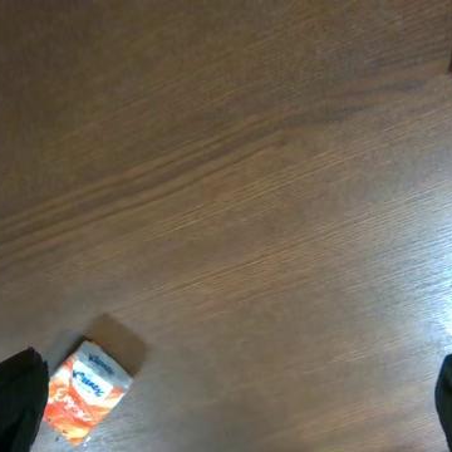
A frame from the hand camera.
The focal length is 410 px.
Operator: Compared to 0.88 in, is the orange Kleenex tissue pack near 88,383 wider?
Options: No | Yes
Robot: Yes
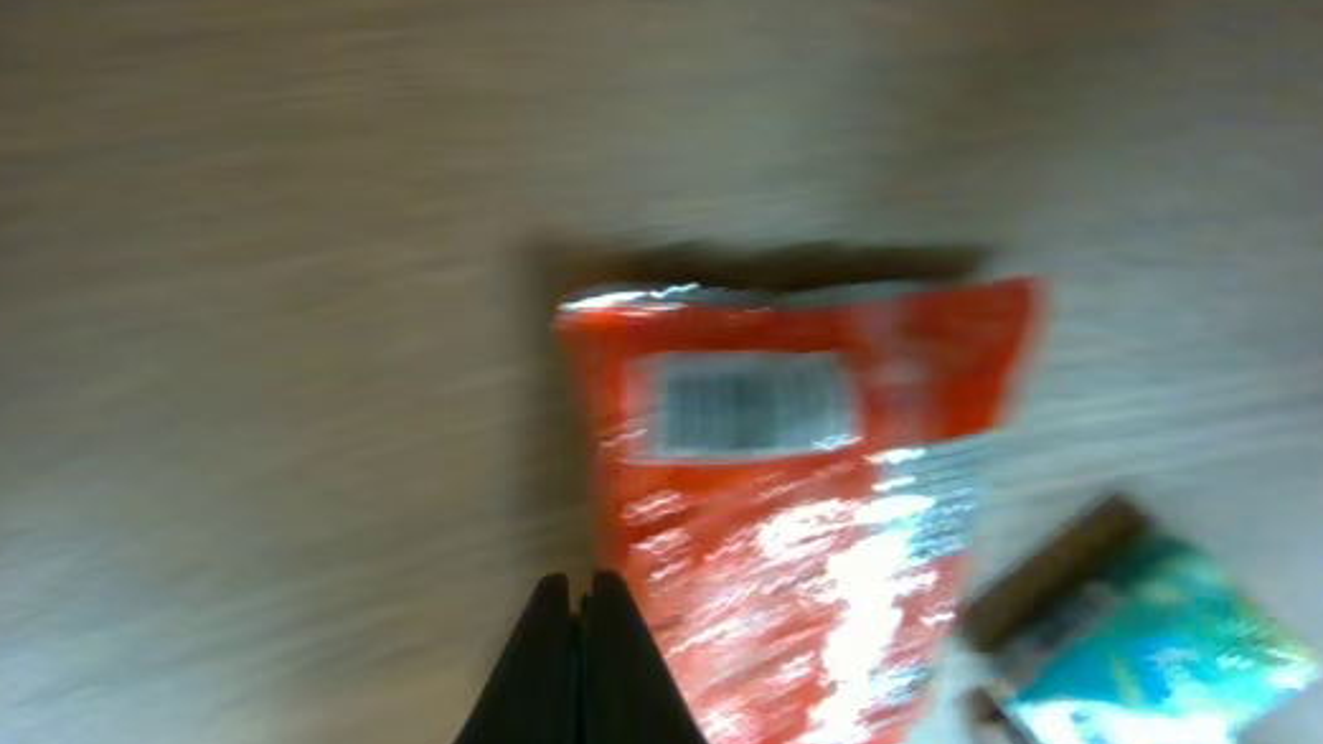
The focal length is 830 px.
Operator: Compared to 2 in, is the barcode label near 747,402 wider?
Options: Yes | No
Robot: No
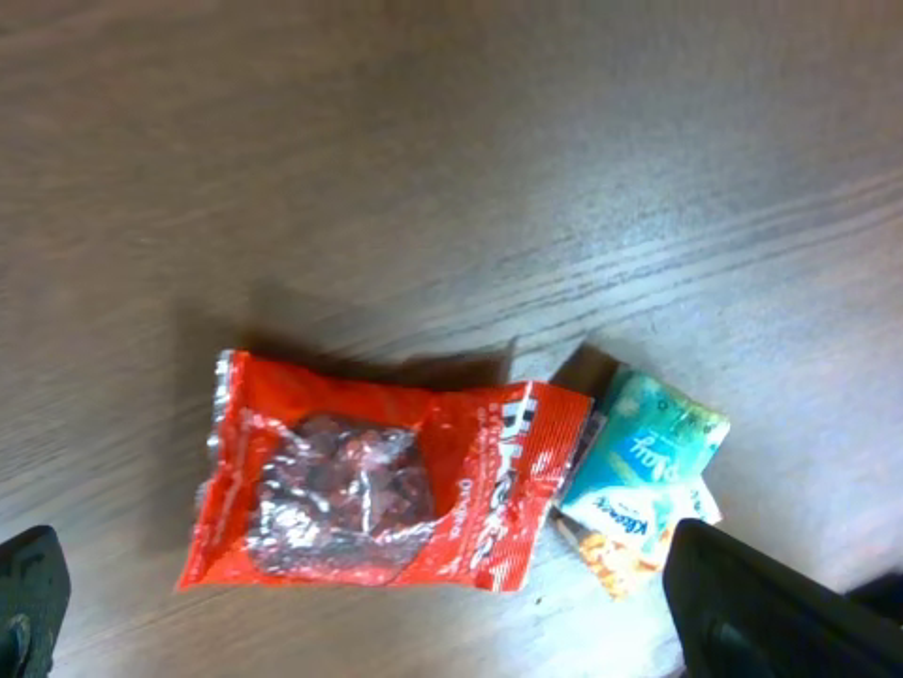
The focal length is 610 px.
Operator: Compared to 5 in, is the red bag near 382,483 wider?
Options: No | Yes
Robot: No
